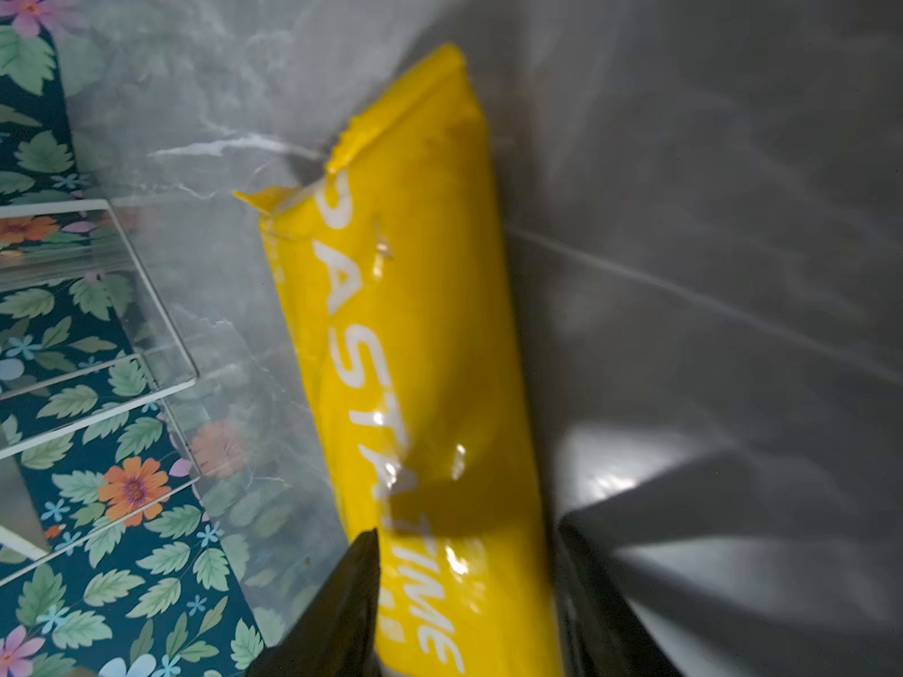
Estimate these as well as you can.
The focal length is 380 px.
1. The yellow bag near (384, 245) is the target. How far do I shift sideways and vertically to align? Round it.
left: 1 centimeter / up: 7 centimeters
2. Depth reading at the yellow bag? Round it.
7 centimeters
